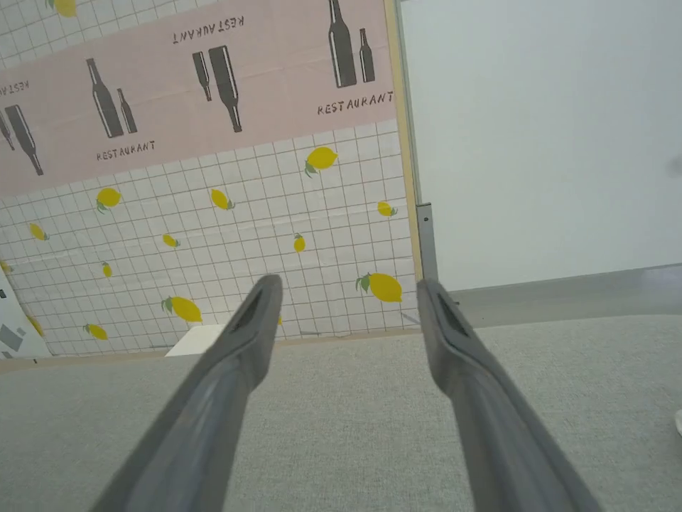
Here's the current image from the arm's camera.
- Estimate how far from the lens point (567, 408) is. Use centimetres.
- 27.6 cm.
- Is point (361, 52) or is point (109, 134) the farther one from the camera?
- Point (109, 134).
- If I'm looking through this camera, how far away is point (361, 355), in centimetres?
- 40.4 cm.
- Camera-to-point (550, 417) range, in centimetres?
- 27.0 cm.
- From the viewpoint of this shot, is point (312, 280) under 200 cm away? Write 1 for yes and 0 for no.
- 1
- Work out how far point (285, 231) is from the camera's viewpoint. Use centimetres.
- 91.2 cm.
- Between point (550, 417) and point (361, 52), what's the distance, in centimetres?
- 75.7 cm.
